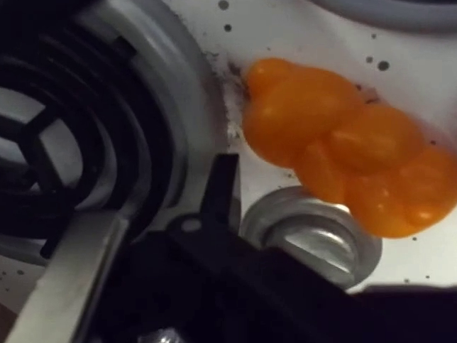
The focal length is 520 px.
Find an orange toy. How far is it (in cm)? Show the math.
Pixel: (359, 155)
Edges: (245, 79), (448, 213)
Span in pixels = √((448 - 245)² + (213 - 79)²) = 243 px
Real span ≈ 7.6 cm
Depth = focal length · real span / span in pixels = 520 · 7.6 / 243 = 16.3 cm
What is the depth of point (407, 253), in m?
0.20
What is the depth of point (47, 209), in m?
0.19
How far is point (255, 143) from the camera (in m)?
0.16
